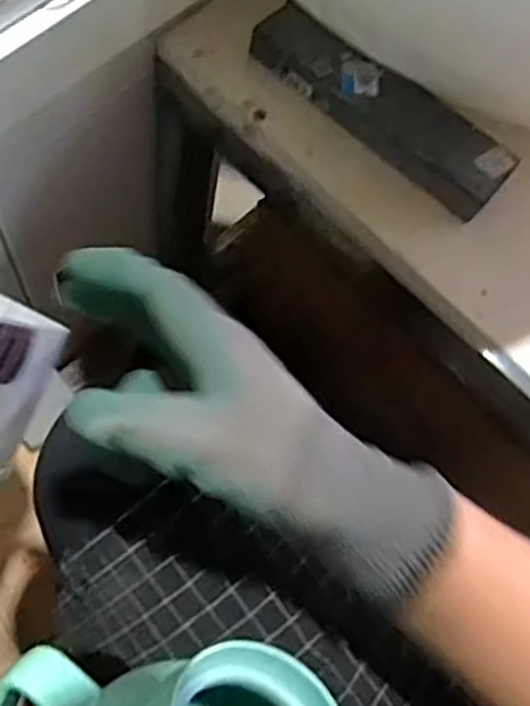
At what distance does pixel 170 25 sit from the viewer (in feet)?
1.715

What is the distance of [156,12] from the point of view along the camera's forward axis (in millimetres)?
488

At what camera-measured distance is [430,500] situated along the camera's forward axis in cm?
31.5

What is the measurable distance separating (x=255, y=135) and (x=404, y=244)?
132 mm

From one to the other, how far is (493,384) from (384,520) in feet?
0.775

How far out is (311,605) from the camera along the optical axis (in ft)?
1.284

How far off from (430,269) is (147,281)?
23.5cm

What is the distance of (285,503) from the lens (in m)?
0.294

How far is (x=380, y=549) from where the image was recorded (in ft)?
1.021

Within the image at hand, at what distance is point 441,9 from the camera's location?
1.278ft

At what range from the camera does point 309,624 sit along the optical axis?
387mm

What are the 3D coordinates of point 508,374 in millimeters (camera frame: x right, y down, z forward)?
(152, 12, 496)

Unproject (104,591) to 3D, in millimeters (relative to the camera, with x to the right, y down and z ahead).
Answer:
(-84, 123, 381)

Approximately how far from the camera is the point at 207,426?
0.294 metres

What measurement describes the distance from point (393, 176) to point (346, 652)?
0.991 feet

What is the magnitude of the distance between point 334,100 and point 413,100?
0.053 metres

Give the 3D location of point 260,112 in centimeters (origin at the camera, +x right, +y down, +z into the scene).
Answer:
(-0.4, -17.2, 52.3)
